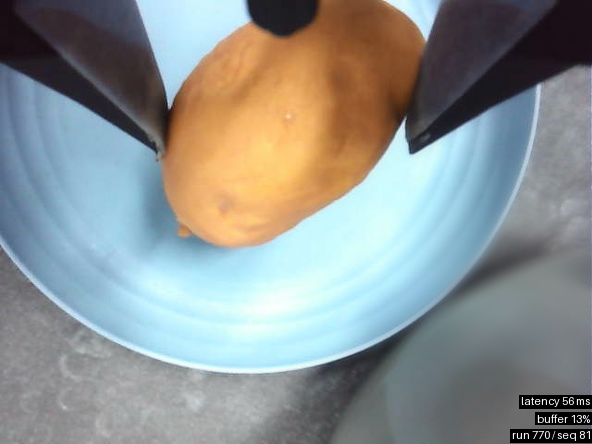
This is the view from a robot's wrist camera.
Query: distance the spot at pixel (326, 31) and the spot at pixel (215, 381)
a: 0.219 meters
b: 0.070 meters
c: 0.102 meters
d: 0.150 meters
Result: d
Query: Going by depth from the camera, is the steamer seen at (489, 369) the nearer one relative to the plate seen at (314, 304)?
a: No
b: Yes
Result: b
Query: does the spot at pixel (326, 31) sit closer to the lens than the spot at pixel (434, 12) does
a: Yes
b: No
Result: a
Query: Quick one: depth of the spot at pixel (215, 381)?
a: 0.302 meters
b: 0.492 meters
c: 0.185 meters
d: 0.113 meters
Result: c
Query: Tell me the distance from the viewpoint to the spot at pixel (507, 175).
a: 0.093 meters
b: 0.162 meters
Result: b
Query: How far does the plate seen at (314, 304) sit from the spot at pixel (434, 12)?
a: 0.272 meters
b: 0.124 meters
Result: b
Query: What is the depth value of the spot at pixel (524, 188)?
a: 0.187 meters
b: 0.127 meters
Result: a
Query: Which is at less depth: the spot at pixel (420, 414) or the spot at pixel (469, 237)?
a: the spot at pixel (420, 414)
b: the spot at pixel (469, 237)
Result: a
